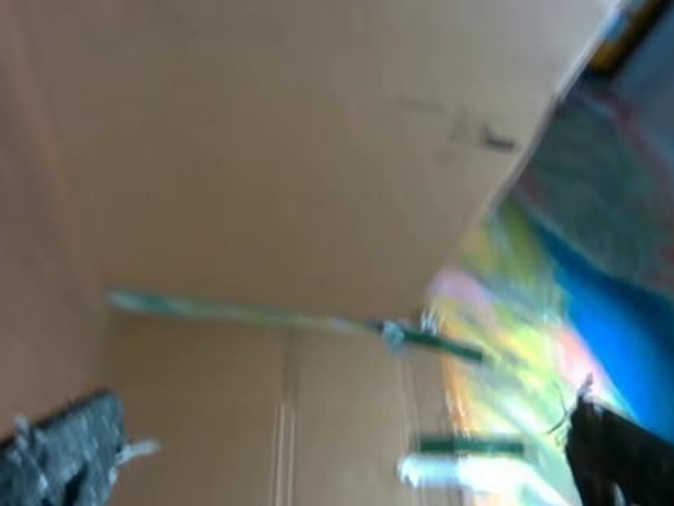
The camera is separated from pixel (645, 23) by 3.25 m.
The depth at pixel (610, 142) is 3.07 m.
Between pixel (480, 463) and pixel (608, 138), the one that comes first in depth is pixel (480, 463).
The estimated depth of pixel (605, 92) from the camera is 3.53 m.
